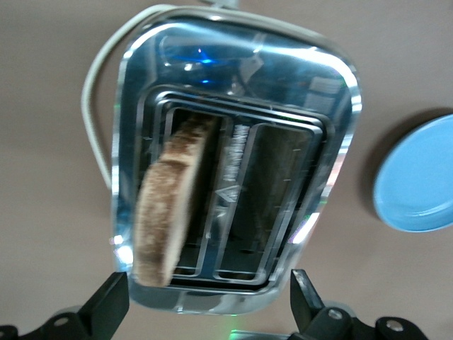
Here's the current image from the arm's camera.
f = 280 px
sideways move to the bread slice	1 inch left.
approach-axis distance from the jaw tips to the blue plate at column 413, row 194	10 inches.
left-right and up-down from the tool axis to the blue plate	12 inches right / 0 inches up.
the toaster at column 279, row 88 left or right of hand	Right.
